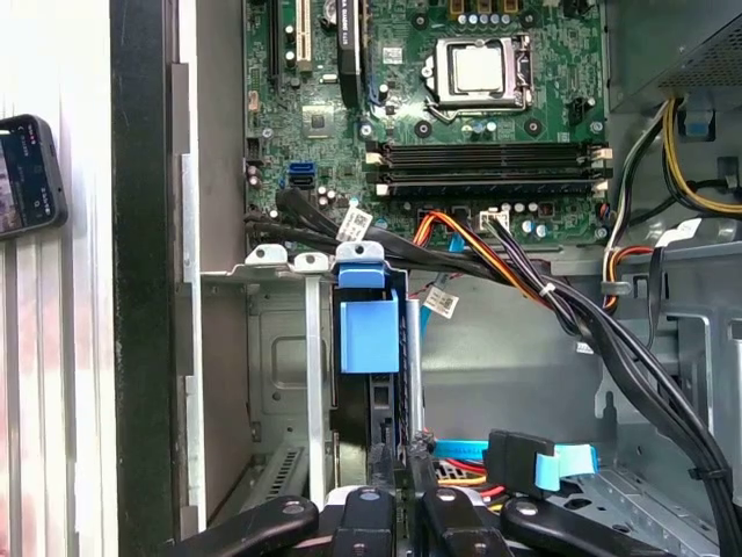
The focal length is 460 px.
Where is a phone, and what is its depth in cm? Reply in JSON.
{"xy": [24, 175], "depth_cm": 30.9}
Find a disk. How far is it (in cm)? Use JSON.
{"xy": [370, 337], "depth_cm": 16.6}
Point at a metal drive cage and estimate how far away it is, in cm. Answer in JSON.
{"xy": [273, 347], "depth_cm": 31.9}
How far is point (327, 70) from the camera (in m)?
0.309
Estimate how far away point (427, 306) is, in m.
0.268
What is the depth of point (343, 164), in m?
0.307
